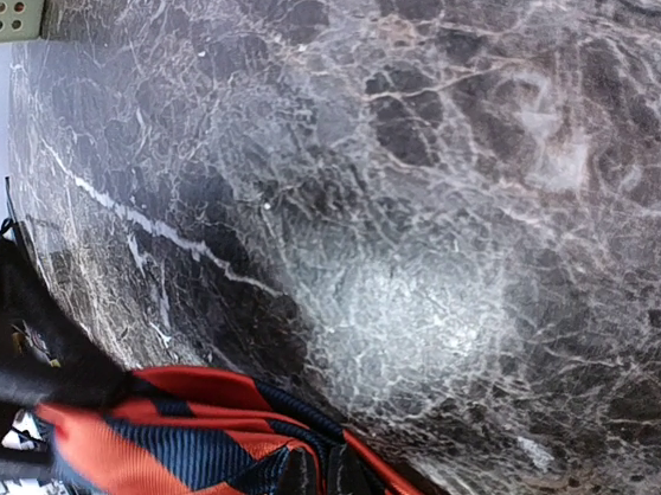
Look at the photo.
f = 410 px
**Question:** Before grasping the fabric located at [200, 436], does the gripper need to go left?
**Answer:** yes

